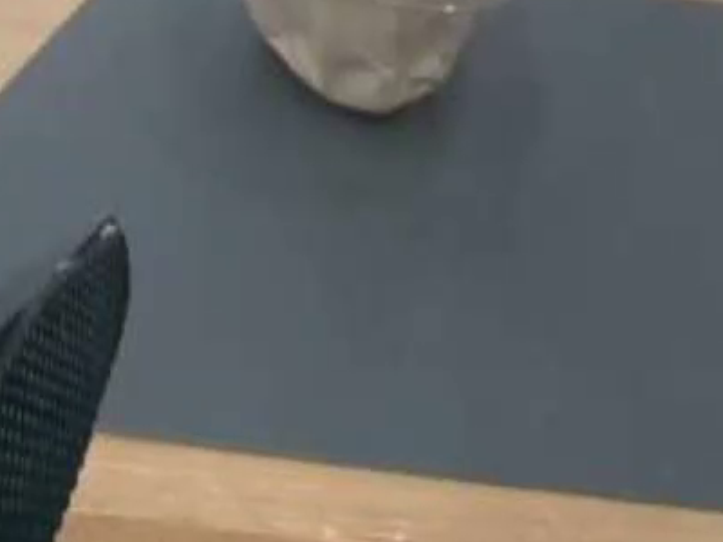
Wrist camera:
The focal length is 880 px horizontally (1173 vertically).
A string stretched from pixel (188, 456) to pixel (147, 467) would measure 11 mm.
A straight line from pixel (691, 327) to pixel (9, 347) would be 253 mm long.
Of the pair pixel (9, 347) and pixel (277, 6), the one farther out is pixel (277, 6).
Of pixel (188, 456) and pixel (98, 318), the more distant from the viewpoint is pixel (188, 456).
